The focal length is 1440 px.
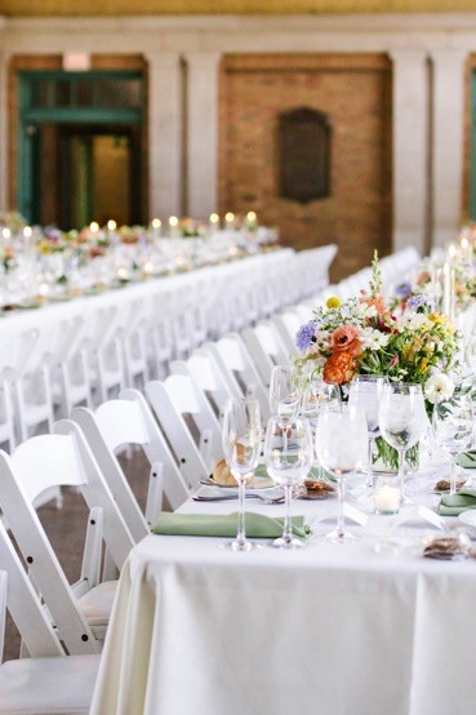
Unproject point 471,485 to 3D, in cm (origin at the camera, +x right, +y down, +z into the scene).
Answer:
(56, 30, 344)

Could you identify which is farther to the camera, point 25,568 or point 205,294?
point 205,294

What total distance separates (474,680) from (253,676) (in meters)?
0.40

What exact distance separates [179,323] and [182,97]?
28.1ft

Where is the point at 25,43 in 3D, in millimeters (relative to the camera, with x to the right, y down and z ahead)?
(-2776, -4096, 18599)

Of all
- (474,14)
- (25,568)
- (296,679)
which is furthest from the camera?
(474,14)

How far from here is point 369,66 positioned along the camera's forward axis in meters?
18.2

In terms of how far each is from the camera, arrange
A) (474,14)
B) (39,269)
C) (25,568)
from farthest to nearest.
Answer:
(474,14) > (39,269) > (25,568)

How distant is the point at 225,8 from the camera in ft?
60.3

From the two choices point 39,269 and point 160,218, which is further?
point 160,218

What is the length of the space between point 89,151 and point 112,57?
6.32ft

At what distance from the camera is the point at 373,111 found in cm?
1837

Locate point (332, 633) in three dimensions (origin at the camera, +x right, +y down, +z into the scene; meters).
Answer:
(0.17, 0.50, 2.64)

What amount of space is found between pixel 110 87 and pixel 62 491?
12210 mm

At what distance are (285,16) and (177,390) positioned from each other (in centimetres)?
1438

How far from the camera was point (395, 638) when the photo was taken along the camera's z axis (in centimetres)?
262

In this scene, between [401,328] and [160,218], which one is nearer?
[401,328]

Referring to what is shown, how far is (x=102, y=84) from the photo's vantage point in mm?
18824

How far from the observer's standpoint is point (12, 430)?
636cm

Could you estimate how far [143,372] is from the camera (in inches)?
347

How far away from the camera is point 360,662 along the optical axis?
8.64ft

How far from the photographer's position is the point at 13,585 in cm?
327

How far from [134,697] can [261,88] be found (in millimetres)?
16374
